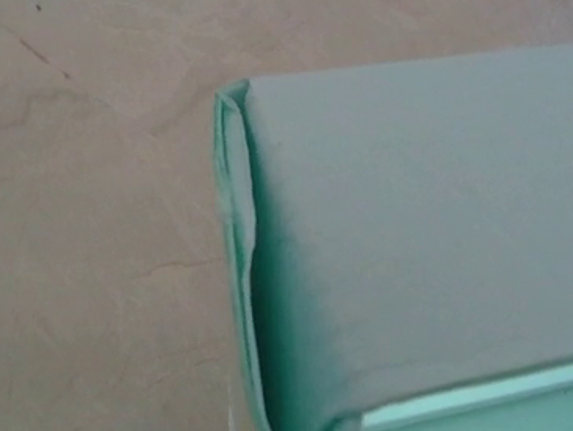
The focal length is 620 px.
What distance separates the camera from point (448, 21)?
0.35m

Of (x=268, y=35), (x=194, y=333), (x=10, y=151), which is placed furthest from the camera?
(x=268, y=35)

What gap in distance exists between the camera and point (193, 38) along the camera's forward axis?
225 millimetres

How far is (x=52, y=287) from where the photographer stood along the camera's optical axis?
16.7 centimetres

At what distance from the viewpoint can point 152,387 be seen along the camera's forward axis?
0.582 ft

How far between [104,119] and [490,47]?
0.27m

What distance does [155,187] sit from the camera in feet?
0.65

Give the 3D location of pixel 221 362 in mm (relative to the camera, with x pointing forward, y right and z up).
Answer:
(195, -21, -47)

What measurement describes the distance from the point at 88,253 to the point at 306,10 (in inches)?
5.98

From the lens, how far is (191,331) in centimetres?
19.1

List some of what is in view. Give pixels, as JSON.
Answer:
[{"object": "box", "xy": [495, 232]}]

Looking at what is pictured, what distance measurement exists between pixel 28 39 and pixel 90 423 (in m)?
0.11

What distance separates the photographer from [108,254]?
0.591 feet

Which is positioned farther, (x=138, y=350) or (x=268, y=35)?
(x=268, y=35)

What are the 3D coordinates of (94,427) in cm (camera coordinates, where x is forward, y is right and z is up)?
(16.3, -5.2, -5.8)

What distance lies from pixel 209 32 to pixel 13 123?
0.09 meters

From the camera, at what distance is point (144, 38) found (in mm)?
210

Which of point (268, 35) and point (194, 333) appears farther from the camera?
point (268, 35)
